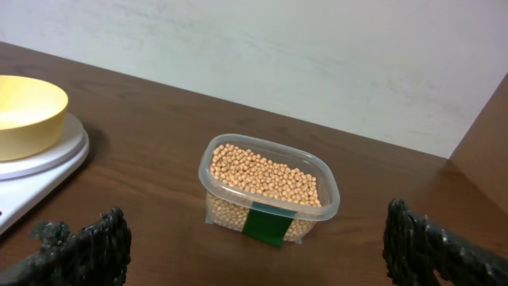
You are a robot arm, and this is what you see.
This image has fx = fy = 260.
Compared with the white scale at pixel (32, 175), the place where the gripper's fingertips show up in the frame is lower.
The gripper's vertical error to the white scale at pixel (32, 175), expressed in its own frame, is 7.1 cm down.
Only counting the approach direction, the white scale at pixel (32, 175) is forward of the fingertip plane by 15.3 cm.
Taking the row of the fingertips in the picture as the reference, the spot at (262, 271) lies below it.
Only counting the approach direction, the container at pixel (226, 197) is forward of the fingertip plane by 13.4 cm.
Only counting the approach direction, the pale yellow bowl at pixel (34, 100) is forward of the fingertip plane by 22.2 cm.
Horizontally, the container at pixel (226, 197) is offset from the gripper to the left.
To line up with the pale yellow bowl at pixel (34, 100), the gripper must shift left.
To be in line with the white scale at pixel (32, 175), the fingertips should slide 22.8 cm left.
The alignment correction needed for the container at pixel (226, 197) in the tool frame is 2.5 cm left and 8.3 cm down.
